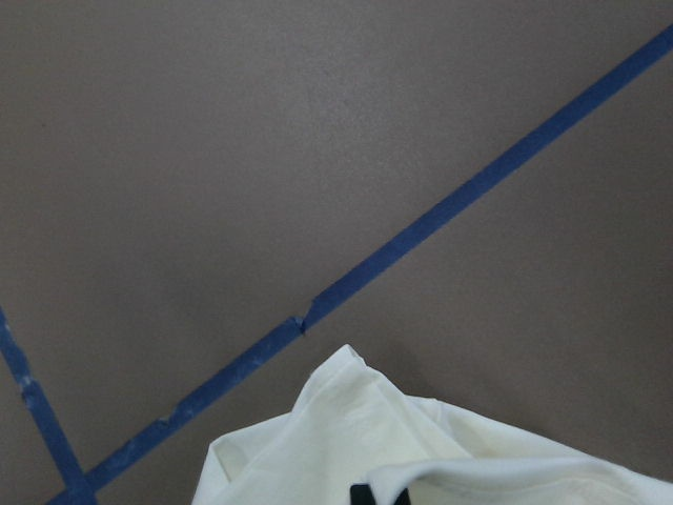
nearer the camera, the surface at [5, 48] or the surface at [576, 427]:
the surface at [576, 427]
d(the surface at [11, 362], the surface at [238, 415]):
127 mm
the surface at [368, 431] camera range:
204 mm
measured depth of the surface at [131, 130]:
275 mm
